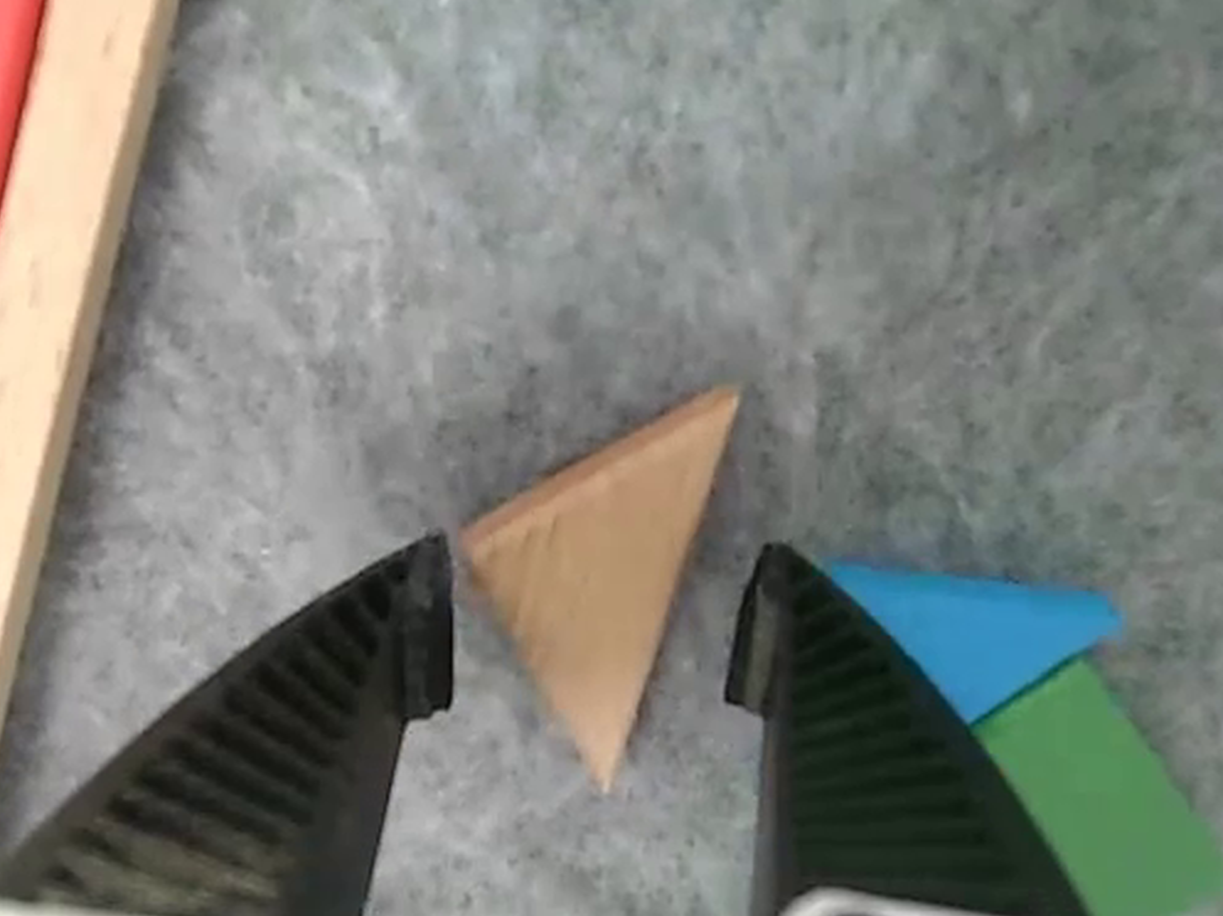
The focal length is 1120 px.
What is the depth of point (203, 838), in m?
0.084
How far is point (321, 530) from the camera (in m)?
0.127
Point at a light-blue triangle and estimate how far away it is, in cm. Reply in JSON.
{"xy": [985, 638], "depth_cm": 12.4}
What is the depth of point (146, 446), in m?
0.124
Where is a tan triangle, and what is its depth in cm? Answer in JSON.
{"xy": [579, 560], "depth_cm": 12.1}
